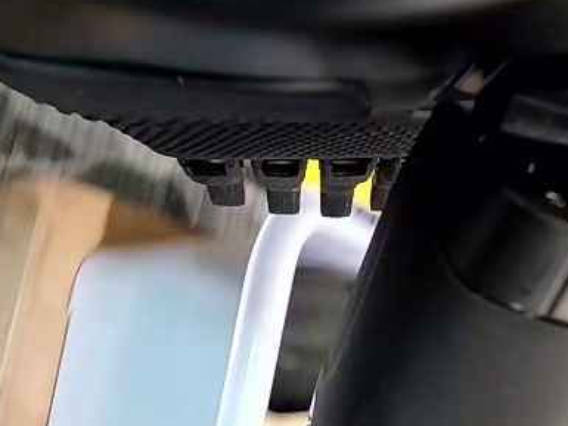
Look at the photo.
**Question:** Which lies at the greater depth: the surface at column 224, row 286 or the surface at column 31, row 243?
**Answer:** the surface at column 31, row 243

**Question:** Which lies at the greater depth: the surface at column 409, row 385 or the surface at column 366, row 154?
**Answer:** the surface at column 366, row 154

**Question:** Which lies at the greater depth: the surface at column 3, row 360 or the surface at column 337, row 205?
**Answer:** the surface at column 3, row 360

